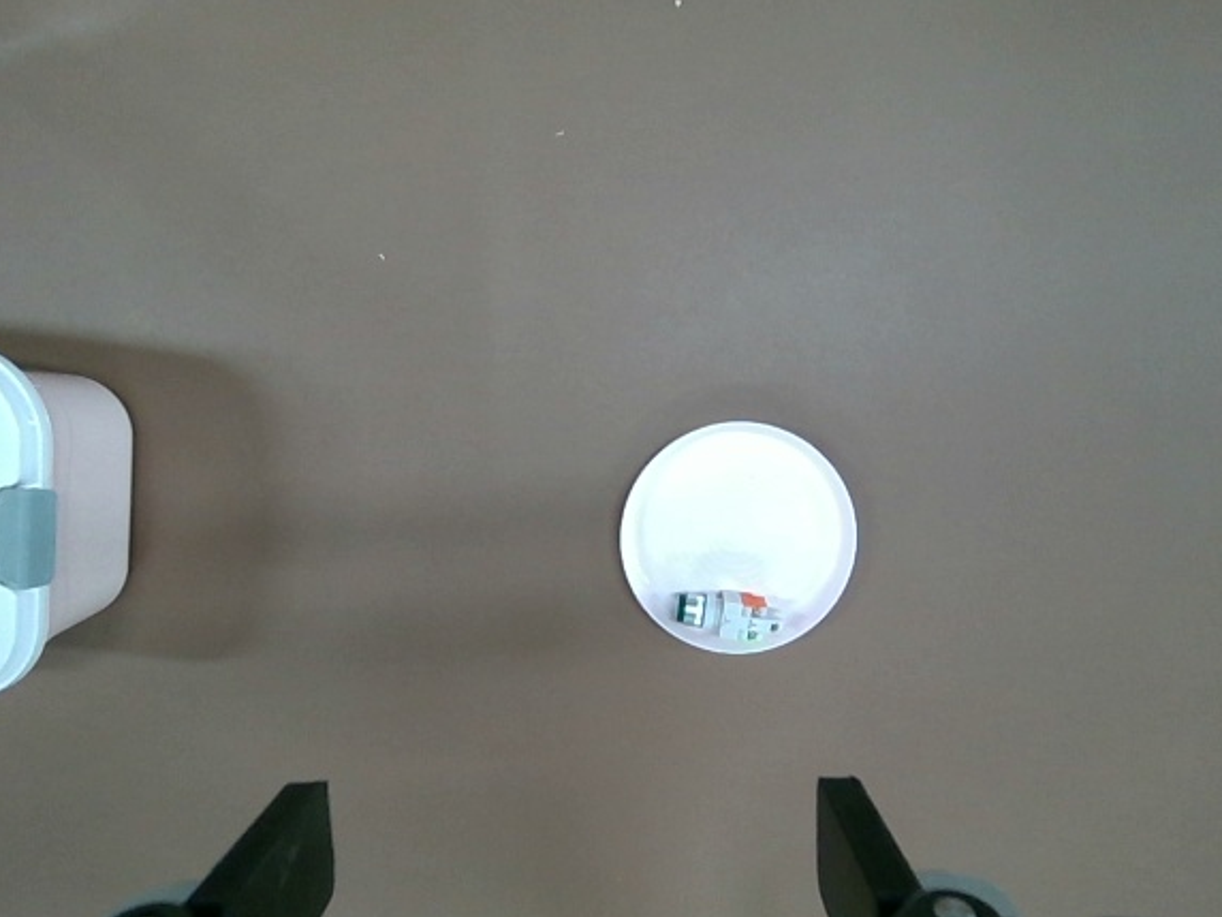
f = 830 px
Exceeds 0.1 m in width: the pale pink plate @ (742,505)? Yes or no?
yes
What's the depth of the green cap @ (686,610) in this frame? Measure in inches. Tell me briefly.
The z-distance from the camera to the green cap @ (686,610) is 25.5 in.
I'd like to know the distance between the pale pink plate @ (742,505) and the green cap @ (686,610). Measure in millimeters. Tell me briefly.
Between the pale pink plate @ (742,505) and the green cap @ (686,610), the distance is 94 mm.
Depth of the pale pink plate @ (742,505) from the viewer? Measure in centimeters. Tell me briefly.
The depth of the pale pink plate @ (742,505) is 66.2 cm.
